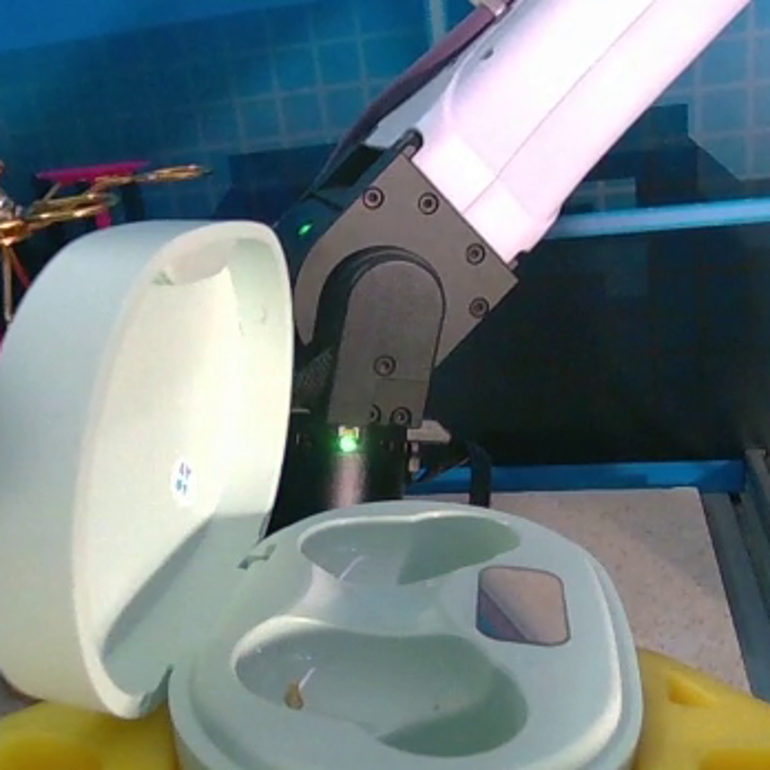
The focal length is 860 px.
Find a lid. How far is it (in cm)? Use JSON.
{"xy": [120, 448], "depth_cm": 7.8}
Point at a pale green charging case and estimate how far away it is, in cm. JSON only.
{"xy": [417, 729], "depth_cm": 7.0}
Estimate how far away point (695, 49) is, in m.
0.28
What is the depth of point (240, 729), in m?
0.06
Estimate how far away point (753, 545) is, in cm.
62.7
